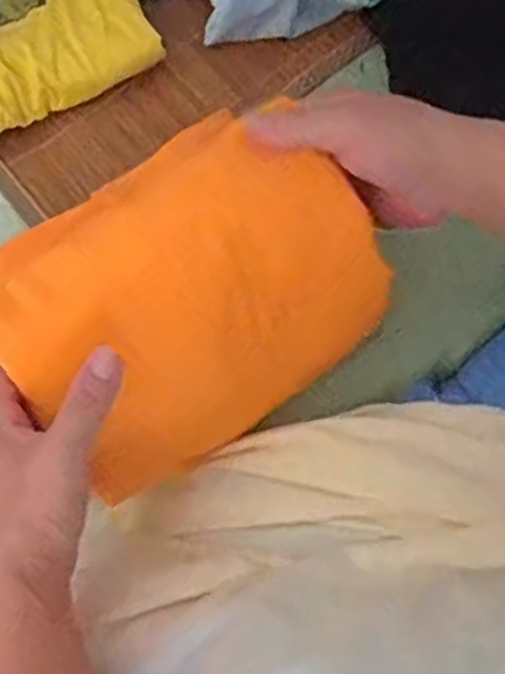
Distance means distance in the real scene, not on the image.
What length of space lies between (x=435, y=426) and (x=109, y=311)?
0.192 meters

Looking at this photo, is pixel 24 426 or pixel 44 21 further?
pixel 44 21

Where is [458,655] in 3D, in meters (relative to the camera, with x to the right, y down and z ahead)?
(0.095, 0.148, 0.371)

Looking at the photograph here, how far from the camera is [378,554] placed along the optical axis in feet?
1.342

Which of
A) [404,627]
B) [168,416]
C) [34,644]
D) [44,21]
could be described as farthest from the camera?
[44,21]

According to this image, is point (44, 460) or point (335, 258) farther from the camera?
point (335, 258)

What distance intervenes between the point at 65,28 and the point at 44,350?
0.809 ft

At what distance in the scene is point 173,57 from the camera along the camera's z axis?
21.57 inches

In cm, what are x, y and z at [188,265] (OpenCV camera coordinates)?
(-3.4, -3.7, 40.9)

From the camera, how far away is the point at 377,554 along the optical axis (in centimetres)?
40.9

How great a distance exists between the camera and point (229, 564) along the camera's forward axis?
40.4 centimetres

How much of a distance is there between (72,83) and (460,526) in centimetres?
36.4

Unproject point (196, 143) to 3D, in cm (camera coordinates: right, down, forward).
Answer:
(-2.9, -9.9, 40.4)

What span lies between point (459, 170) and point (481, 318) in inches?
6.61

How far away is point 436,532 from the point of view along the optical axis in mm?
416

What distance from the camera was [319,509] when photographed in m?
0.428

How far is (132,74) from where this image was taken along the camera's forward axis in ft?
1.732

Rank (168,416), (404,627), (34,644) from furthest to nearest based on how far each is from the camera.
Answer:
(168,416) → (404,627) → (34,644)

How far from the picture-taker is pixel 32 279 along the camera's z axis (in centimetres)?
39.4

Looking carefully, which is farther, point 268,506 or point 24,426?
point 268,506

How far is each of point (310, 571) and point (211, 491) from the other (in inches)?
3.17

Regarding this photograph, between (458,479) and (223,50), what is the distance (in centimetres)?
32.8

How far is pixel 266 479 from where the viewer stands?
1.464ft
